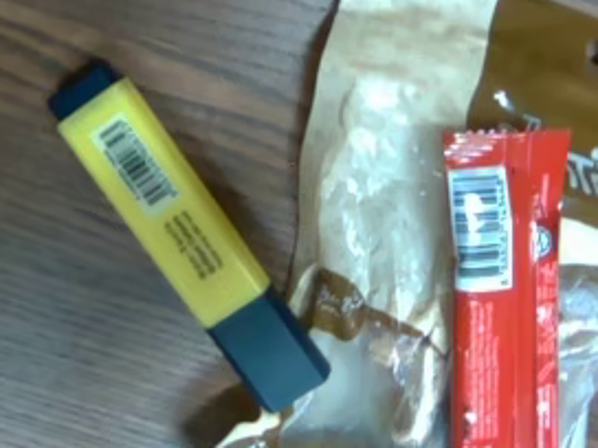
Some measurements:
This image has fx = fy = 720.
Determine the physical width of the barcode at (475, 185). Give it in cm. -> 1.5
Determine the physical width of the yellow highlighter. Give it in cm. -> 2.4
